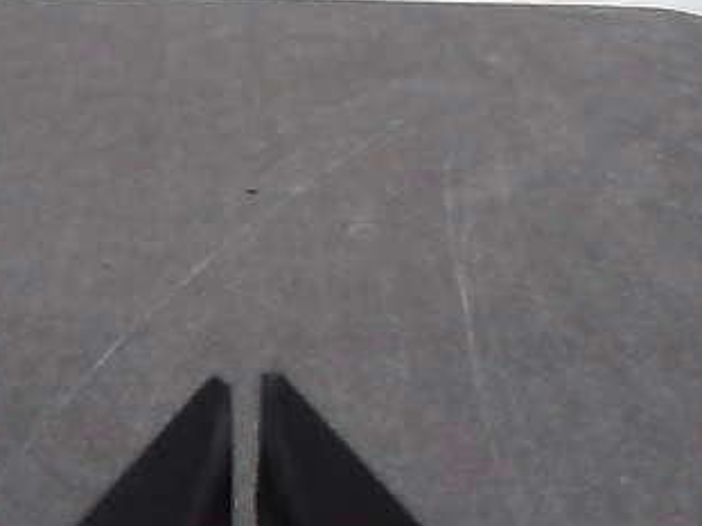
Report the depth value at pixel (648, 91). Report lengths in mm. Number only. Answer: 642
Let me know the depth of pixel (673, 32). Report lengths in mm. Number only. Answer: 750
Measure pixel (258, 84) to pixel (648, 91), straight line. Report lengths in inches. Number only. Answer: 10
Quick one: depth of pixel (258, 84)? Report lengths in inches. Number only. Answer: 23
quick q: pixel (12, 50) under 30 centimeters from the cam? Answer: no
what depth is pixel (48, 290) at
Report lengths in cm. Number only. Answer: 39
